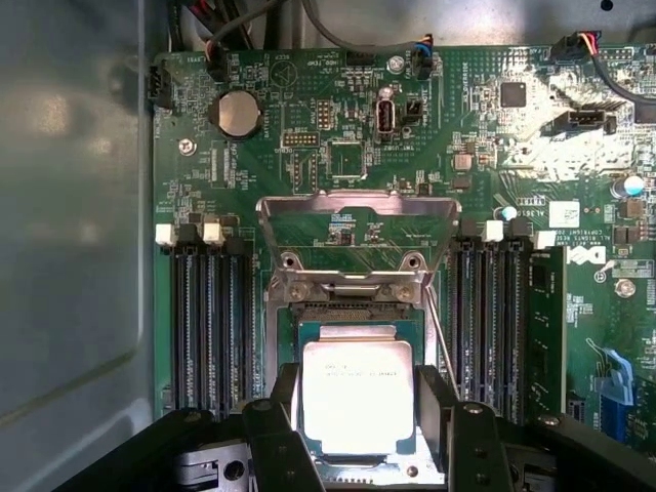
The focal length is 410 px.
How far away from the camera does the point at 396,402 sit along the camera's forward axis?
0.438 feet

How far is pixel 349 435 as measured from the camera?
13.3 cm

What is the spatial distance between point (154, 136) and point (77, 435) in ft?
0.415

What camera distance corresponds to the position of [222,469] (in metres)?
0.094

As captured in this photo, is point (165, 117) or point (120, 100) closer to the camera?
point (120, 100)

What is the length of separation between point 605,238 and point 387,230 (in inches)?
3.81

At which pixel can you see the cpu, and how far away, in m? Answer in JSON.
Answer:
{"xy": [356, 395], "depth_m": 0.134}

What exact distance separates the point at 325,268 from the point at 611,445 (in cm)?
12.1

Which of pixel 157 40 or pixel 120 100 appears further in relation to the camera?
pixel 157 40

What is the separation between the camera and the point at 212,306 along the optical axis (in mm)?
182

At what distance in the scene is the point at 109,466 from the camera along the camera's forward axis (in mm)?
79

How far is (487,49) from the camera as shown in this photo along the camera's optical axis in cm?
17.9

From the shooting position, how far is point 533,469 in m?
0.091

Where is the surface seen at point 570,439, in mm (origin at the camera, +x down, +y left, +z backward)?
(42, -54, -88)

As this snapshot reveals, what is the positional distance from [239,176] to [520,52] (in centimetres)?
13.8

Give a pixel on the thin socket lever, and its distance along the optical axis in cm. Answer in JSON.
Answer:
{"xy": [441, 337], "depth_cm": 17.6}

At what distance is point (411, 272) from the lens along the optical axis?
0.539 ft

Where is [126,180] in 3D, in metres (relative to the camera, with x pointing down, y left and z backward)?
(-0.030, 0.085, -0.170)
